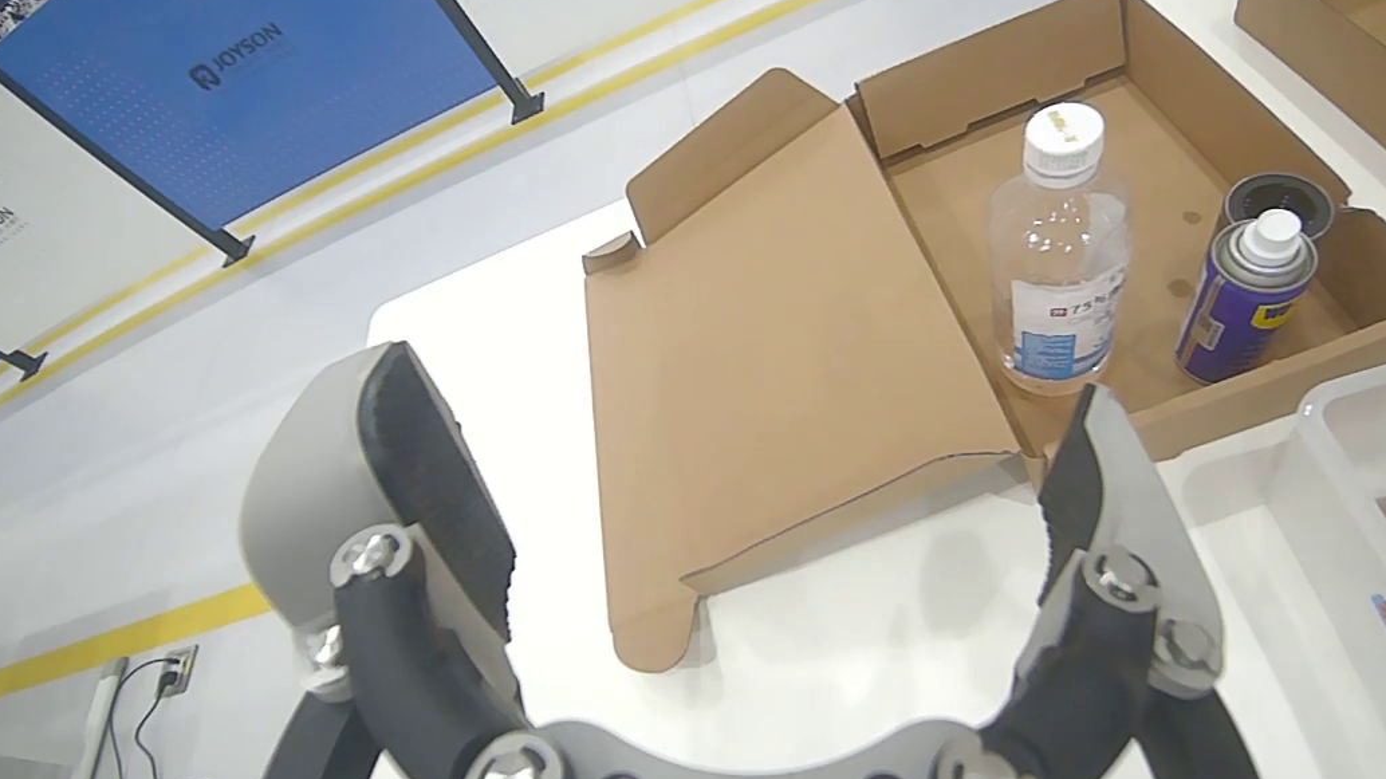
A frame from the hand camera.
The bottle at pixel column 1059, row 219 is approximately 0.062m in width.
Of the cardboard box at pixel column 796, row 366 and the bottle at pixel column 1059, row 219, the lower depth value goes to the bottle.
